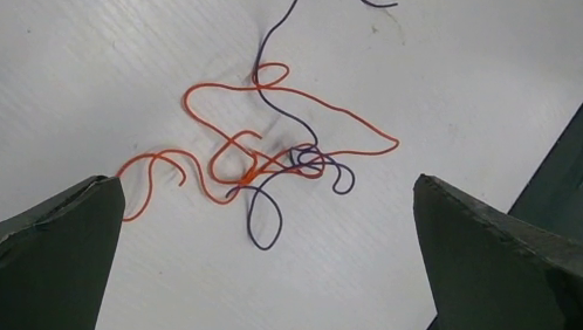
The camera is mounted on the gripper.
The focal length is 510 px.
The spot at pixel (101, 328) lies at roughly 30.3cm from the camera.
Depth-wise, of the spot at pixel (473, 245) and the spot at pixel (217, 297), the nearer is the spot at pixel (473, 245).
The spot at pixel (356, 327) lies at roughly 40.8cm from the camera.
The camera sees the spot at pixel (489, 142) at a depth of 43.9cm.
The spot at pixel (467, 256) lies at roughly 11.1cm from the camera.
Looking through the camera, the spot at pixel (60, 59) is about 25.5cm away.
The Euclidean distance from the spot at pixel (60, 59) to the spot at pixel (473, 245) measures 22.7cm.
